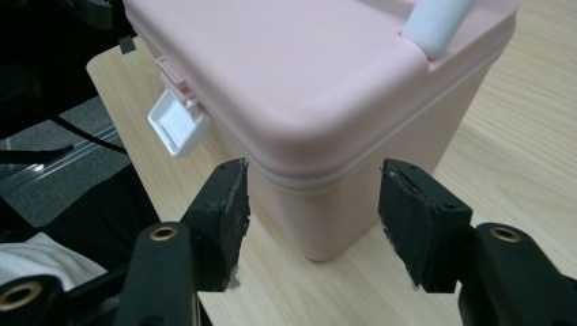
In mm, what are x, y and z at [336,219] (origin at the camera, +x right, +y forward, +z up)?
(27, 167, -32)

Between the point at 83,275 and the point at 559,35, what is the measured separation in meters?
0.554

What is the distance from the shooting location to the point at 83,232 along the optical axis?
1.114 feet

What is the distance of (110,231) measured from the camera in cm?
34.0

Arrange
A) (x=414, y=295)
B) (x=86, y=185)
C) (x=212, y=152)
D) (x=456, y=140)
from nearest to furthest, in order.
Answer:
(x=414, y=295), (x=456, y=140), (x=212, y=152), (x=86, y=185)

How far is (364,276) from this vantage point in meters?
0.217

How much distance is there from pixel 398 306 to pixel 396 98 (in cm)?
15.4

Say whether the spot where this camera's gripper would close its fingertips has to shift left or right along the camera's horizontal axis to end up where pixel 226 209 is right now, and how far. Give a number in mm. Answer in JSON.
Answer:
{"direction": "left", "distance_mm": 24}

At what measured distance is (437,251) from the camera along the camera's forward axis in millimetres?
71

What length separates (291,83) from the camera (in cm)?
11.7

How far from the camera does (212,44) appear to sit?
14.0 centimetres

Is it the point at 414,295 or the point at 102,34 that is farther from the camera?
the point at 102,34

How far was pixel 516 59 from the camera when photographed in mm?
321

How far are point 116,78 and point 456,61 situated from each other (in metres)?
0.417

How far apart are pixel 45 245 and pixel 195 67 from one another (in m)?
0.274

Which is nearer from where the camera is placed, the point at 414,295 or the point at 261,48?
the point at 261,48

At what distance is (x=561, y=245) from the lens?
0.689 feet

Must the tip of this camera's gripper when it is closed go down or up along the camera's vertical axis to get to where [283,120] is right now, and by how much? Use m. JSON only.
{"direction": "up", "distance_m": 0.022}

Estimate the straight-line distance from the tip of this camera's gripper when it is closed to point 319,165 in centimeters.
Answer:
0.8

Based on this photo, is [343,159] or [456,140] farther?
[456,140]

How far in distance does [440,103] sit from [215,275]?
0.428 ft

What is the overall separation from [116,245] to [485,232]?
0.363m

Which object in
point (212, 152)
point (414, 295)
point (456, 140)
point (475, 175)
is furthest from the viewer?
point (212, 152)

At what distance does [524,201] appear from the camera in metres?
0.231

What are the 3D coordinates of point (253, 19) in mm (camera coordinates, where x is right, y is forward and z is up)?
(-17, 147, 71)

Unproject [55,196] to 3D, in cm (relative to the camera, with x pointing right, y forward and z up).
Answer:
(-88.7, 111.8, -12.8)

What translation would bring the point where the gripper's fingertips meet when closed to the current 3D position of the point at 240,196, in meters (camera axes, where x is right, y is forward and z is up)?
(-0.023, -0.026, -0.003)
